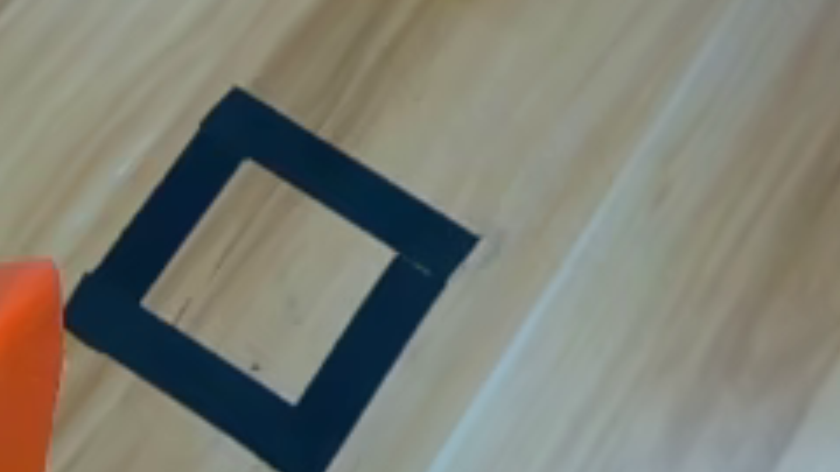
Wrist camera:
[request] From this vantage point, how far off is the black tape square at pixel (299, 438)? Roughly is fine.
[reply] 0.44 meters.
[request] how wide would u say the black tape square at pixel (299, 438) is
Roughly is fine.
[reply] 0.10 meters.
